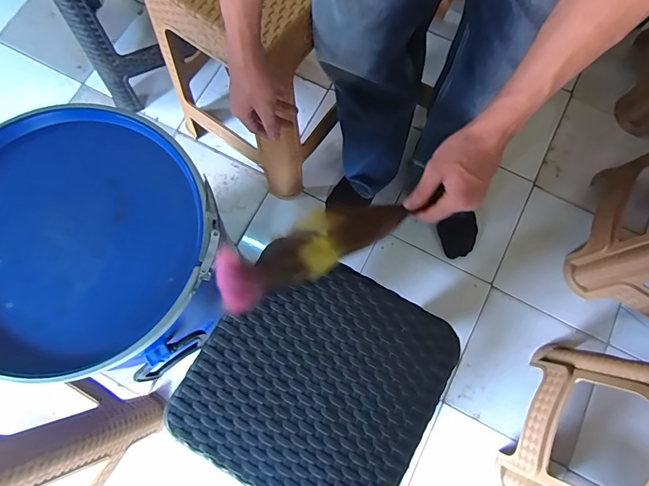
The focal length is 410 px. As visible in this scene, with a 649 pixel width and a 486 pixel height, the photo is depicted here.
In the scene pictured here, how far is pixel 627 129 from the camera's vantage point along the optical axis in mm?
1084

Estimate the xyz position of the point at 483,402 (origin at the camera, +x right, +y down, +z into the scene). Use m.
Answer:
(0.360, 0.363, 0.933)

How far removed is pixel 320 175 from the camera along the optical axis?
1.057 meters

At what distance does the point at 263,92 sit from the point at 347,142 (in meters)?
0.387

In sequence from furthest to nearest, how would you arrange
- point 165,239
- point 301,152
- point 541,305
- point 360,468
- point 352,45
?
point 541,305 > point 301,152 > point 352,45 > point 165,239 > point 360,468

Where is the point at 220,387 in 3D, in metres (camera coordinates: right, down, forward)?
(-0.124, 0.172, 0.489)

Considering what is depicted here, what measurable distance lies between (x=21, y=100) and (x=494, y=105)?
3.934 ft

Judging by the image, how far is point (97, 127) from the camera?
59.0 cm

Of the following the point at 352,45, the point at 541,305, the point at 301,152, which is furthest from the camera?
the point at 541,305

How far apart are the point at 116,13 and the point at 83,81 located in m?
0.241

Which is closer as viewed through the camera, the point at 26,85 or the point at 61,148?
the point at 61,148

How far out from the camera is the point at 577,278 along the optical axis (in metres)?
0.978

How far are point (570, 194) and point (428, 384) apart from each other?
81.3 centimetres

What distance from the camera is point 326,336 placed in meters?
0.510

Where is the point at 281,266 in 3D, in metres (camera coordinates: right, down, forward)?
(-0.054, 0.030, 0.517)

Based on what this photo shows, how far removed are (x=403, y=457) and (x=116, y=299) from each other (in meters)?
0.403

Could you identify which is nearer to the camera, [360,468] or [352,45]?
[360,468]

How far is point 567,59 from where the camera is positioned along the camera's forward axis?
0.373 m

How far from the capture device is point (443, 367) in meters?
0.500

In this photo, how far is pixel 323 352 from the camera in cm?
50.6

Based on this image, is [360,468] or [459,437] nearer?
[360,468]

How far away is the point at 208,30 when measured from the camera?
0.640 m

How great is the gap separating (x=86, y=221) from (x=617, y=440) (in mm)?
1351
